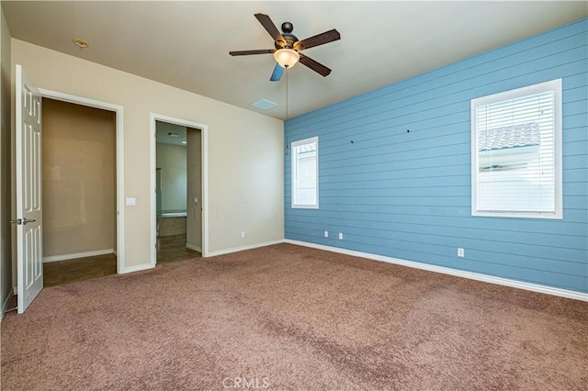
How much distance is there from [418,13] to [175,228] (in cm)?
756

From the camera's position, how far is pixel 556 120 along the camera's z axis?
9.26 feet

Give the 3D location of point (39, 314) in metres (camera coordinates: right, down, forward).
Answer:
(-2.53, 1.19, 2.43)

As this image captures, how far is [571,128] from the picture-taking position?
108 inches

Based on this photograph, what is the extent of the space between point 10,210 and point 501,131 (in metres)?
6.13

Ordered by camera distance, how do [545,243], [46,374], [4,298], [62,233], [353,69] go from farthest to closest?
1. [62,233]
2. [353,69]
3. [545,243]
4. [4,298]
5. [46,374]

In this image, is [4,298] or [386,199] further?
[386,199]

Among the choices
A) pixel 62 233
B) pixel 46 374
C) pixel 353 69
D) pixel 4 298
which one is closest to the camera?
pixel 46 374

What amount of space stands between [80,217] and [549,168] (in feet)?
25.1

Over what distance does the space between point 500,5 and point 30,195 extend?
5.38 m

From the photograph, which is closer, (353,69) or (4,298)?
(4,298)

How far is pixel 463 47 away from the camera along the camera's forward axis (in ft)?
10.4

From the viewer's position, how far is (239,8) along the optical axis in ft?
8.17

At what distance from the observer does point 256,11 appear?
2531 millimetres

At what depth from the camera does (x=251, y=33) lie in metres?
2.88

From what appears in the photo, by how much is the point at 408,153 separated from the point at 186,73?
3.79 meters

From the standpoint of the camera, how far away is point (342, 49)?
317 centimetres

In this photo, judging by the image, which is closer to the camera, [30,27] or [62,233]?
[30,27]

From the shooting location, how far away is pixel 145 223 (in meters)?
3.96

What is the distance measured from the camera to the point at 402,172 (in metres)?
4.13

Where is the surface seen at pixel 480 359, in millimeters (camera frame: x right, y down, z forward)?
(1338, 1180, 1754)

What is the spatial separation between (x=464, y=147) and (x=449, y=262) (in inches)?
66.9

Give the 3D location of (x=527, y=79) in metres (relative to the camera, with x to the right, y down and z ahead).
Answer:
(2.89, -1.44, 3.01)
